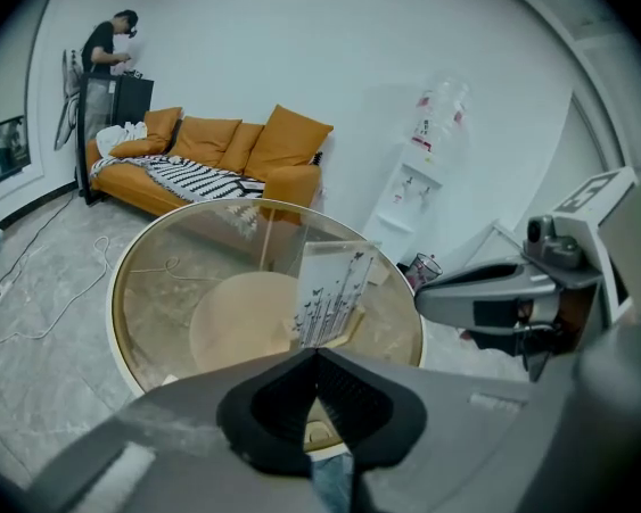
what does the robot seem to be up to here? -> handling something at the glass table
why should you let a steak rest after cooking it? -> resting helps the meat hold onto its juices so less runs out when you cut it.
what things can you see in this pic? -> there's a couch with cushions and a patterned throw, a round glass table, a water dispenser, cables on the floor, robot grippers and a person standing at the back.
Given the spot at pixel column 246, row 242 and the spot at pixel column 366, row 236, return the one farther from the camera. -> spot at pixel column 366, row 236
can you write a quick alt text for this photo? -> a fisheye view from a robot gripper facing a round glass table in a living room-style space, with a person in the background.
